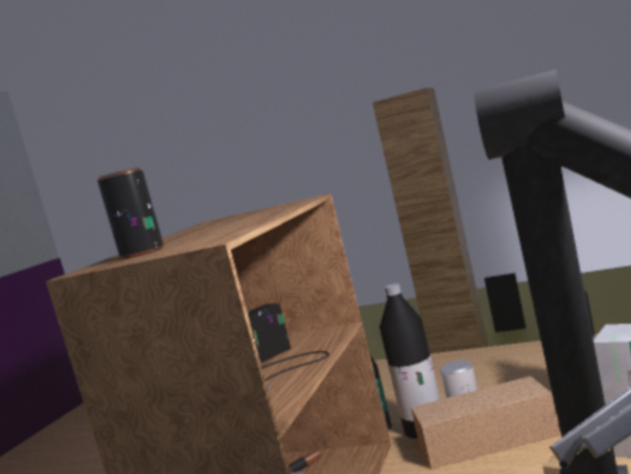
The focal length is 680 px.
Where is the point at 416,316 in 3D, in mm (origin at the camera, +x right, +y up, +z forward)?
(201, -158, 1353)

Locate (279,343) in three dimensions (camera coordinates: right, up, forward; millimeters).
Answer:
(-66, -194, 1242)

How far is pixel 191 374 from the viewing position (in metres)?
0.89

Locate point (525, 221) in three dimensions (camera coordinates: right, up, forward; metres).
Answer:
(0.212, 0.016, 0.688)

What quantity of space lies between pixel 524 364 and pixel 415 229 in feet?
4.54

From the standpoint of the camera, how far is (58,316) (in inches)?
36.81

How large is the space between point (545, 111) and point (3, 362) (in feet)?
5.85

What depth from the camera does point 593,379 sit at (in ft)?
2.41

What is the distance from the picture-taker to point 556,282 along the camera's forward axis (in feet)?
2.29

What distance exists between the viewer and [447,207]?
289.5 cm

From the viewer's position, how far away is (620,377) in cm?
108.5

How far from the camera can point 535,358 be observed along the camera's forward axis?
163.8 centimetres

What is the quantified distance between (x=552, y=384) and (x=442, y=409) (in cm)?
53.9

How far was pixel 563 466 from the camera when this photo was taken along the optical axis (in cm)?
45.4

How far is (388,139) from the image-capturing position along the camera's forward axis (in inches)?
115.09
